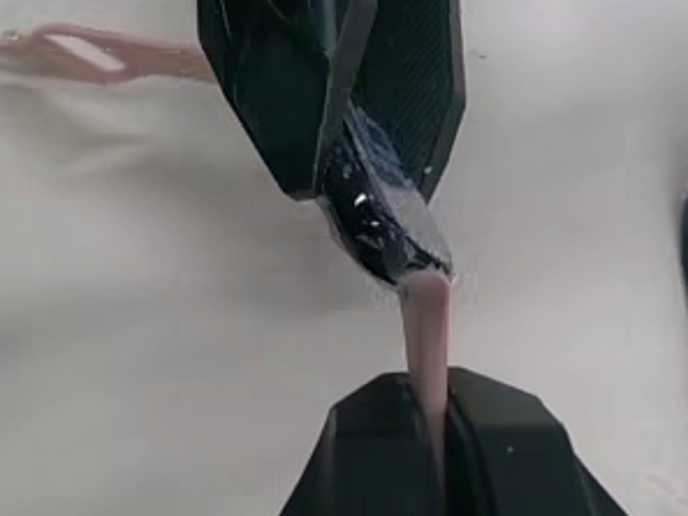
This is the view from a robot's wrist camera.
Compare the depth of the pale pink strap at (427,322) and the surface at (105,237); which is closer to the camera?
=> the pale pink strap at (427,322)
Compare the depth of the surface at (288,68) and the surface at (130,258); which is closer to the camera?
=> the surface at (288,68)
Compare the depth of the surface at (647,392) and the surface at (323,47); which is closer to the camera?
=> the surface at (323,47)
